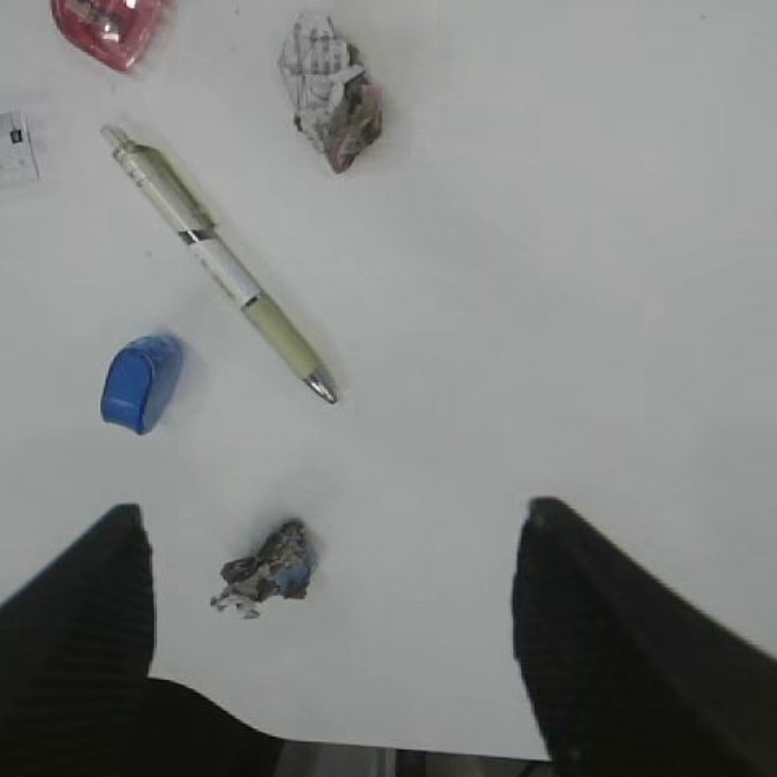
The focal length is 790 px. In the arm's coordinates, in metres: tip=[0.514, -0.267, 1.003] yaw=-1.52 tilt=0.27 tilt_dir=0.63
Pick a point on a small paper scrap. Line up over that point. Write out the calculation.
Small paper scrap: pixel (339, 109)
Going straight down, the gripper lands at: (395, 316)
Error right in the image ≈ -0.022 m
Error up in the image ≈ 0.080 m
Image right, in the arm's axes = (cos(yaw), sin(yaw)) = (cos(-1.52), sin(-1.52)) = (0.051, -0.999)
Image up, in the arm's axes = (-sin(yaw), cos(yaw)) = (0.999, 0.051)
Move = error right × image right + error up × image up = -0.022 × (0.051, -0.999) + 0.080 × (0.999, 0.051) = (0.079, 0.026) m
Target = tip + move = (0.514, -0.267) + (0.079, 0.026) = (0.593, -0.241) m
Distance to move = √(0.079² + 0.026²) = 0.083 m
Lined up already (within 0.02 m)? 0.083 ≥ 0.02, so no
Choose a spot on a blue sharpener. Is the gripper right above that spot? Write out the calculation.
Blue sharpener: pixel (144, 373)
Going straight down, the gripper lands at: (395, 316)
Error right in the image ≈ -0.096 m
Error up in the image ≈ -0.019 m
Image right, in the arm's axes = (cos(yaw), sin(yaw)) = (cos(-1.52), sin(-1.52)) = (0.051, -0.999)
Image up, in the arm's axes = (-sin(yaw), cos(yaw)) = (0.999, 0.051)
Move = error right × image right + error up × image up = -0.096 × (0.051, -0.999) + (-0.019) × (0.999, 0.051) = (-0.024, 0.095) m
Target = tip + move = (0.514, -0.267) + (-0.024, 0.095) = (0.490, -0.172) m
Distance to move = √((-0.024)² + 0.095²) = 0.098 m
Lined up (within 0.02 m)? 0.098 ≥ 0.02, so no
